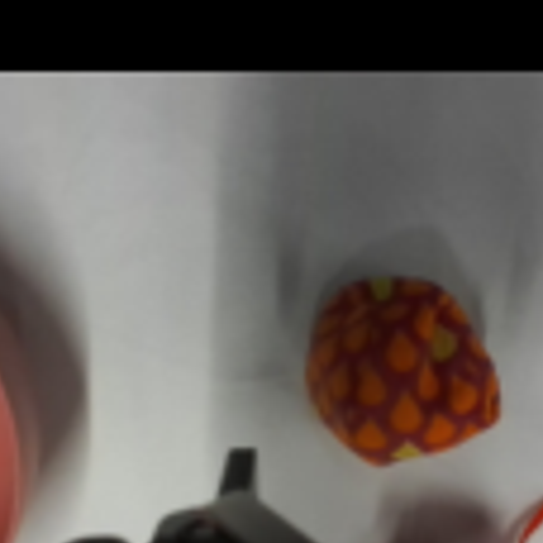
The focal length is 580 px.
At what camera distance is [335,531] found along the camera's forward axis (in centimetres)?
23.6

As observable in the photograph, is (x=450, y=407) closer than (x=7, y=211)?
Yes

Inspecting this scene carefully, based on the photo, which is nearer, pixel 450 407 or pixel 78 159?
pixel 450 407

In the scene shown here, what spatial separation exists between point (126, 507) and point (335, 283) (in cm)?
13.2

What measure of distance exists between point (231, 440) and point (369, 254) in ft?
0.31

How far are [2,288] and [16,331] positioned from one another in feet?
0.06

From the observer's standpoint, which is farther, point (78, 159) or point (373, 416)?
point (78, 159)

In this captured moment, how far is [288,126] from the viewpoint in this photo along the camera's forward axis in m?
0.23

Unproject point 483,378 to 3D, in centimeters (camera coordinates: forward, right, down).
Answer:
(18.5, 7.0, 3.5)

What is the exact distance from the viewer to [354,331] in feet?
0.64

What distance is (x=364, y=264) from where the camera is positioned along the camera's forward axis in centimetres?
22.9

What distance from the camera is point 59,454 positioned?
0.24 m

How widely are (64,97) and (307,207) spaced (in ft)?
0.32

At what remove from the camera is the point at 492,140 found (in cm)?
22.4

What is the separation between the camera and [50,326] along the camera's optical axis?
0.23m

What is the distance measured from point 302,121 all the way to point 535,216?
3.78 inches

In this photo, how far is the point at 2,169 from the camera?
0.23 meters

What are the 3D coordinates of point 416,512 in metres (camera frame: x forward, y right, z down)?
(0.234, 0.063, 0.104)

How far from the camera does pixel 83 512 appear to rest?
240 mm

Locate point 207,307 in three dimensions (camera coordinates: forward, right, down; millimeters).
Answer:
(232, -25, 15)

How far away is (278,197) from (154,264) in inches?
2.15
